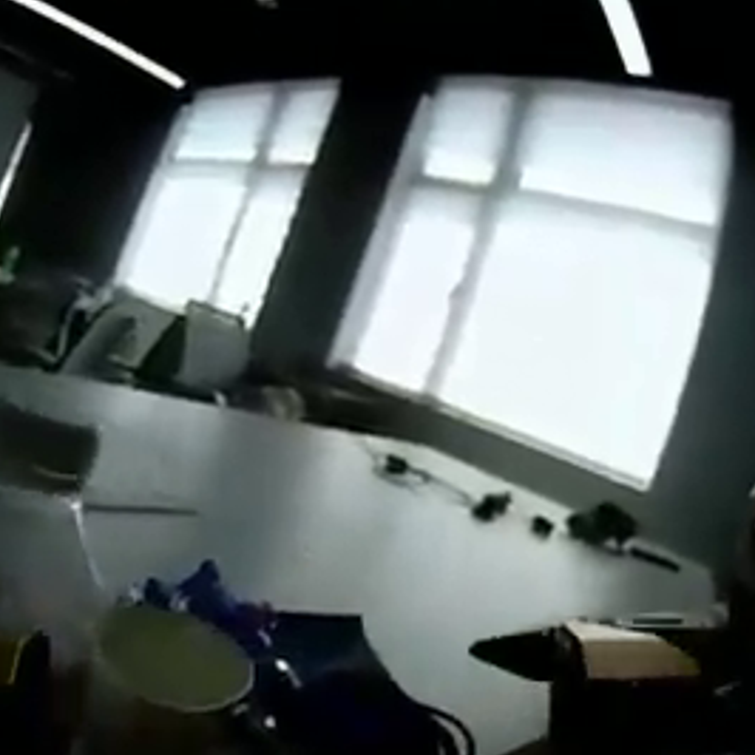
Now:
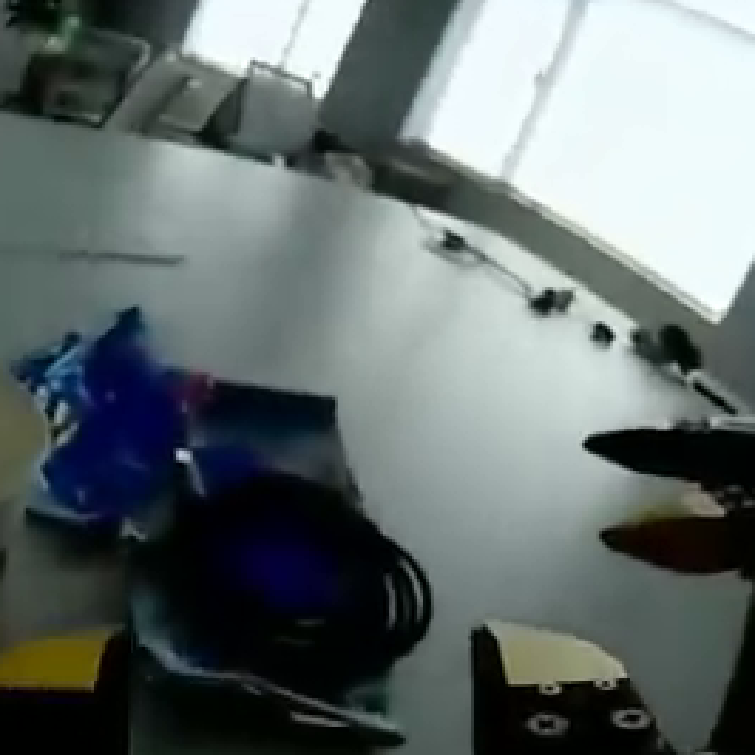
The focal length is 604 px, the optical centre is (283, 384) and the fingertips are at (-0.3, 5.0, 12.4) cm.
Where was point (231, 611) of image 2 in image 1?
out of view
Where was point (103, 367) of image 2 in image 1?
[199, 605]
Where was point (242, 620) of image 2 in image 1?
out of view
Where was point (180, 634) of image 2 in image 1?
out of view
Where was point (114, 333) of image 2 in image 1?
[196, 580]
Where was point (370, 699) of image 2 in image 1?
out of view
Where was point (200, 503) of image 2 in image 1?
[299, 694]
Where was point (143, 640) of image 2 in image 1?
out of view
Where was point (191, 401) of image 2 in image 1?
[264, 626]
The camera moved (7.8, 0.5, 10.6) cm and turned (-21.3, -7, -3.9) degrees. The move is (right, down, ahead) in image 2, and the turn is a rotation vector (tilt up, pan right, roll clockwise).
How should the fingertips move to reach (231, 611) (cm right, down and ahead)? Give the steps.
Match in image 1: out of view, so can't triangulate
Depth ~ 21.2 cm
Right of the camera ~ -1.9 cm
Down from the camera ~ 8.4 cm
From the fingertips = (right, down, depth) - fingertips = (-1.9, 8.4, 21.2) - (-0.3, 5.0, 12.4) = (-1.6, 3.4, 8.8) cm
Between the fingers? no
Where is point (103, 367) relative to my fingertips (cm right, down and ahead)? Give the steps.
Match in image 1: (199, 605)
Lens distortion: small
Without the rotation = (199, 605) rotated by (21.3, 7, 3.9) degrees = (270, 367)
Disparity in x = 270 - 103 = 167 px
Pixels from centre = 270 - 283 = -13 px
Depth = (focal length * move right - pixels from centre * move ahead) / disparity = (604 * 7.8 - (-13) * 10.6) / 167 = (4711.2 - (-137.8)) / 167 = 4849 / 167 = 29.0 cm
Right of the camera ~ -8.9 cm
Down from the camera ~ -0.8 cm
From the fingertips = (right, down, depth) - fingertips = (-8.9, -0.8, 29.0) - (-0.3, 5.0, 12.4) = (-8.6, -5.8, 16.6) cm
Between the fingers? no
